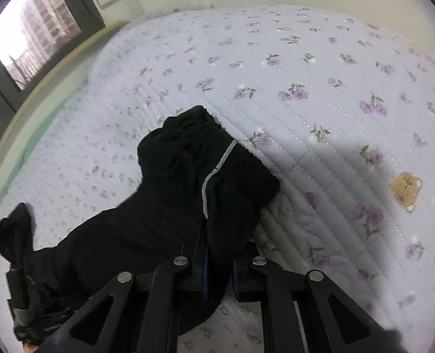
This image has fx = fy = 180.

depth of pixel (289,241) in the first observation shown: 10.7 cm
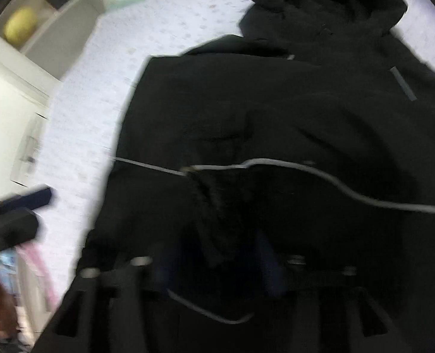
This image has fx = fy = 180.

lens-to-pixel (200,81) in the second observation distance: 20.7 cm
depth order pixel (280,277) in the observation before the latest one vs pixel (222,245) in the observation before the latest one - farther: pixel (222,245) in the observation before the latest one
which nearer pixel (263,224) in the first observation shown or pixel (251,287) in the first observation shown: pixel (251,287) in the first observation shown
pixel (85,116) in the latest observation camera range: 44.2 cm
